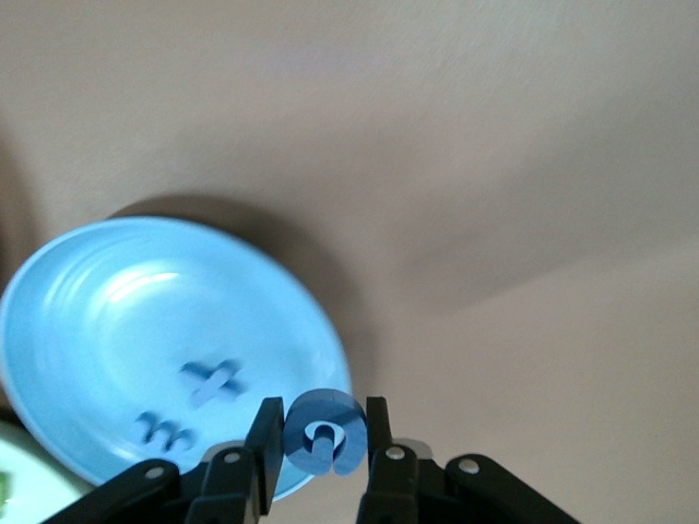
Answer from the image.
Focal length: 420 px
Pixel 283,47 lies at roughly 20 cm from the camera.
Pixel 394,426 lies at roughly 28 cm from the camera.
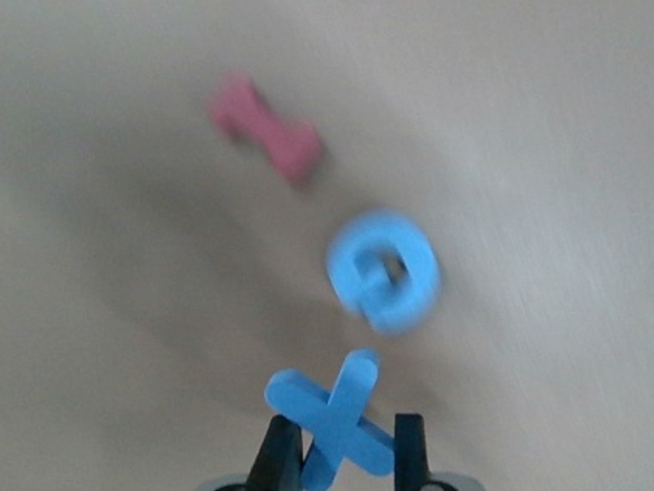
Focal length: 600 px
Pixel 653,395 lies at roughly 18 cm from the camera.
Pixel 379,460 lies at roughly 14 cm from the camera.
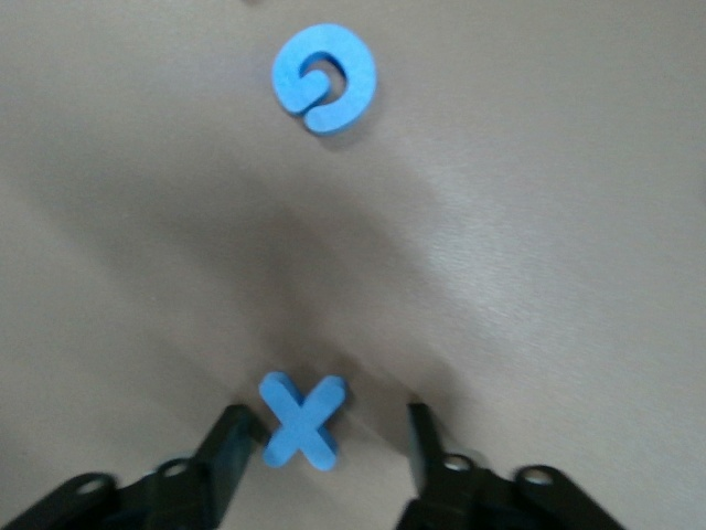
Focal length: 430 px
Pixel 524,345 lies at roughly 15 cm from the camera.
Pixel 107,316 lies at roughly 15 cm from the camera.
